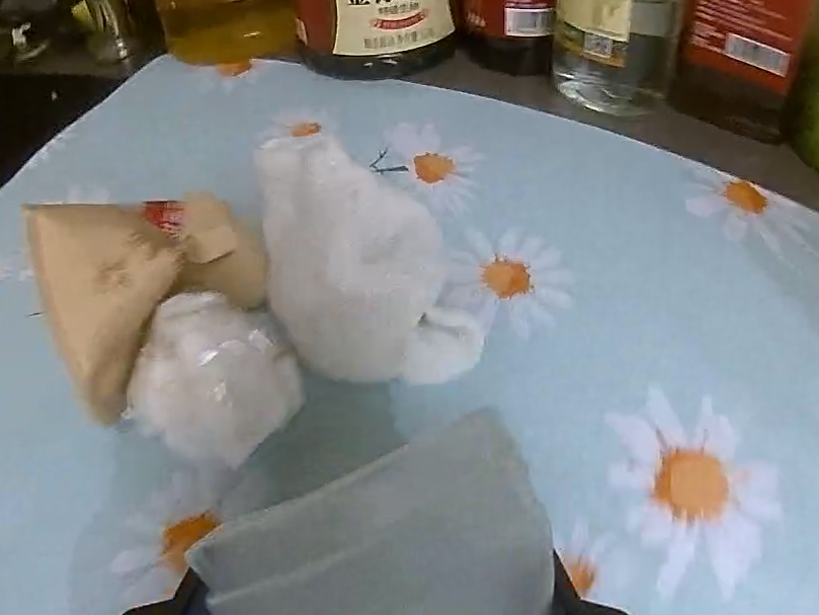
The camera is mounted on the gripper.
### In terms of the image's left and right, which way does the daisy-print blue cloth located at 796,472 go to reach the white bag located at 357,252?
left

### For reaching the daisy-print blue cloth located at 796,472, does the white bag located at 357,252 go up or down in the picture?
down

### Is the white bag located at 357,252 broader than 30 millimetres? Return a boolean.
true

